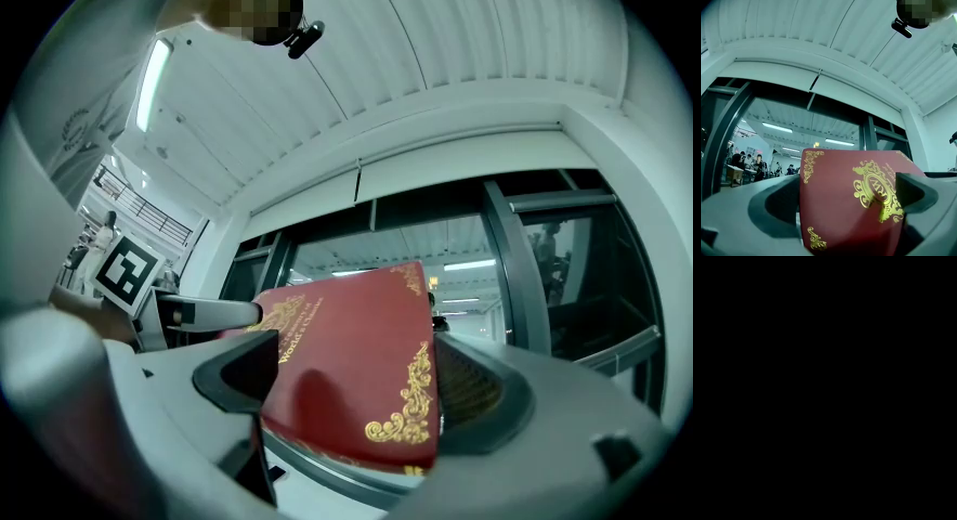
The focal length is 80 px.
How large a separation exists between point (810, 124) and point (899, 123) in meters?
2.688

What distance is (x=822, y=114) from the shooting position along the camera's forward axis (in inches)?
47.29

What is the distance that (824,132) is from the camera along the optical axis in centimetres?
342.0

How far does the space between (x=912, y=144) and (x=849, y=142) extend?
7.480 feet

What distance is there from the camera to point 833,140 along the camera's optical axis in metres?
3.071

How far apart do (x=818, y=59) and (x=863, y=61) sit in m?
0.710

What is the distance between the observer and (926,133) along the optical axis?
3.408 feet

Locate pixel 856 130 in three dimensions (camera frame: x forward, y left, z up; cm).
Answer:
(293.5, -97.4, -8.6)

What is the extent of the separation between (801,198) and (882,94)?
1629 mm

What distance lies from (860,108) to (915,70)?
138.7 centimetres

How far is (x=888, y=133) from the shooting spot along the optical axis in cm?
100.9

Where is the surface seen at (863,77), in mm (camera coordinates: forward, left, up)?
(1084, -474, 766)

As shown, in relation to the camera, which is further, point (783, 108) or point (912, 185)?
point (783, 108)

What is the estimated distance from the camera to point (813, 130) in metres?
3.380

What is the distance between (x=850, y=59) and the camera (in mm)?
1091

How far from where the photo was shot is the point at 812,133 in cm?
337.5

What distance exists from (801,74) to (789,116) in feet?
6.620

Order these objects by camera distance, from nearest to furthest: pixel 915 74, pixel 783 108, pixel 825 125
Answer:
pixel 915 74, pixel 783 108, pixel 825 125

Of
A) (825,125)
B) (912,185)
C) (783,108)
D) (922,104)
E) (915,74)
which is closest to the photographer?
(912,185)

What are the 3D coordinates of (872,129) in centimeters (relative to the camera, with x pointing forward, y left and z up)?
(94.4, -53.8, -1.9)

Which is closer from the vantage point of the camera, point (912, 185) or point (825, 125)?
point (912, 185)

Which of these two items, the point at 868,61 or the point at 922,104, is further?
the point at 922,104

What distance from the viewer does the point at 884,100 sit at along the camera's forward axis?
127.3 cm
